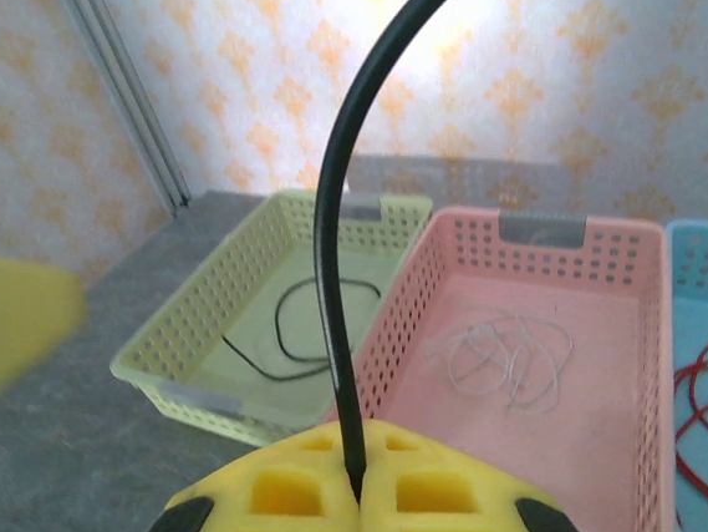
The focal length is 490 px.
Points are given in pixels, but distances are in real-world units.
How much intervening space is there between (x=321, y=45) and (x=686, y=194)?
17.10 inches

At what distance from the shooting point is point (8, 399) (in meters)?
0.53

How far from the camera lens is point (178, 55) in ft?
2.25

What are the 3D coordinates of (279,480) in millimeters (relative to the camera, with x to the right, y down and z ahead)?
(-11, 31, 72)

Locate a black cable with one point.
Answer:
(325, 241)

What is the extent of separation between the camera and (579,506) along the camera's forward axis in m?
0.33

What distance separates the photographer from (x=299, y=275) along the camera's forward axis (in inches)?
23.33

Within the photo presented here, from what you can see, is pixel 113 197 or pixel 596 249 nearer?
pixel 596 249

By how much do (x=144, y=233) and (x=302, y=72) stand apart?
1.348ft

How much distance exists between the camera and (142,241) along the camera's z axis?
828 mm

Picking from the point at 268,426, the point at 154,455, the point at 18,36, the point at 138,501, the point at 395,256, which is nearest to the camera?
the point at 268,426

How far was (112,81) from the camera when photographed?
724 mm

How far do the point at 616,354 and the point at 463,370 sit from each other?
0.13 m

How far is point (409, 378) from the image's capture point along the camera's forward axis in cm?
44.4

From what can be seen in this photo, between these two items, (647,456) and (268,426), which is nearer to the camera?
(647,456)

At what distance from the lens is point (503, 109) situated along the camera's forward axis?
524 mm

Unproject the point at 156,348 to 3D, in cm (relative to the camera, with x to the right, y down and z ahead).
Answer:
(-18.4, 7.6, 45.5)

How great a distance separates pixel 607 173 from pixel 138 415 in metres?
0.54
